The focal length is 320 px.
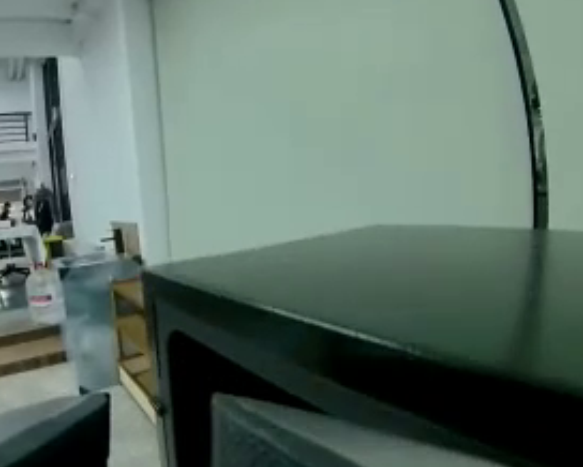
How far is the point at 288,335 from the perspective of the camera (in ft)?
0.46

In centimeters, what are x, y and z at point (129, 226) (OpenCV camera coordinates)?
(-104.5, -5.4, 195.1)

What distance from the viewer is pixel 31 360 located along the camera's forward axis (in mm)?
1722

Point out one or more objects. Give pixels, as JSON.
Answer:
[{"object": "fridge", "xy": [496, 315]}]

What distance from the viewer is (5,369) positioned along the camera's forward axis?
1.57m

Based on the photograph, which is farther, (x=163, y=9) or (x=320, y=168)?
(x=163, y=9)

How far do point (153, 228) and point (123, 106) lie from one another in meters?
0.85

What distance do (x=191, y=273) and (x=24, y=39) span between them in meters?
3.36

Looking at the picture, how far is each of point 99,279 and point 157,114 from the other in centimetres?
111.6

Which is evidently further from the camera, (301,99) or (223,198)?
(223,198)

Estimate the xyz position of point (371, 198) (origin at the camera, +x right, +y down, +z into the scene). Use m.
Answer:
(0.257, -0.111, 1.096)

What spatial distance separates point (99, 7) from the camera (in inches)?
76.60

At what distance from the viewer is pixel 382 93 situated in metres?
1.01

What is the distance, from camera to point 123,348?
1.75 metres

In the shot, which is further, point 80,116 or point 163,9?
point 80,116

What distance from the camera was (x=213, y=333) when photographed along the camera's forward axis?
16.5 cm

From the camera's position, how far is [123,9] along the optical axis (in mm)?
1690

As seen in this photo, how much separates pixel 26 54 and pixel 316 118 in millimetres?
2778
